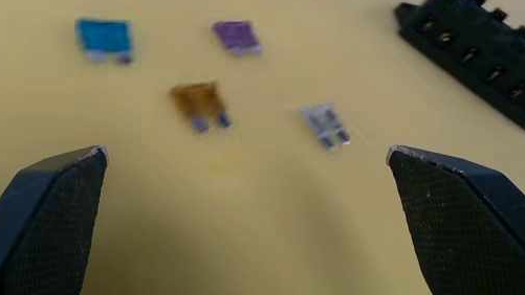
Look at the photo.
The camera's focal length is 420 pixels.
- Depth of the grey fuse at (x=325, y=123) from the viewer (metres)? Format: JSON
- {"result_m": 0.172}
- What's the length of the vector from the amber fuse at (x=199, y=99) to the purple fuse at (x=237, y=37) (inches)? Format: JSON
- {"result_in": 2.0}
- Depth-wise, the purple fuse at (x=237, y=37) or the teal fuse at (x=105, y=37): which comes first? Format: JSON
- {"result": "teal fuse"}
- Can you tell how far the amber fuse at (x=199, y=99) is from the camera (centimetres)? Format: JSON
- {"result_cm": 15.5}
